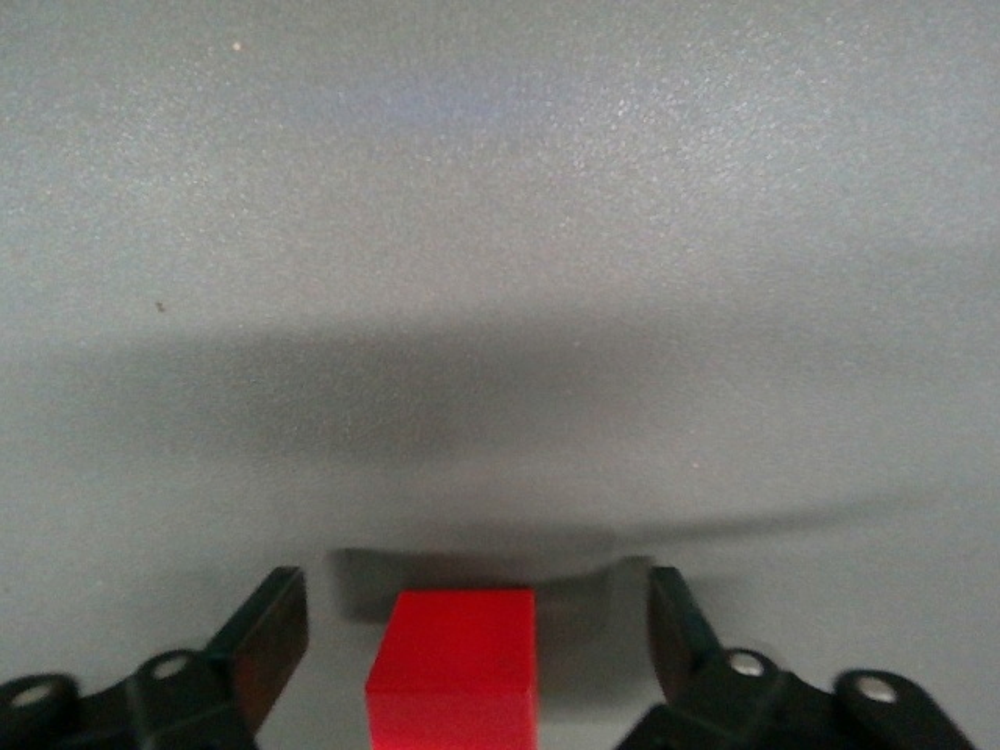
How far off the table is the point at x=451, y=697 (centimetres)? about 3.5 centimeters
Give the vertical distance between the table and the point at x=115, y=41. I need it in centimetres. about 0.0 centimeters
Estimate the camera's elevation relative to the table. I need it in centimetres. about 13.9 centimeters
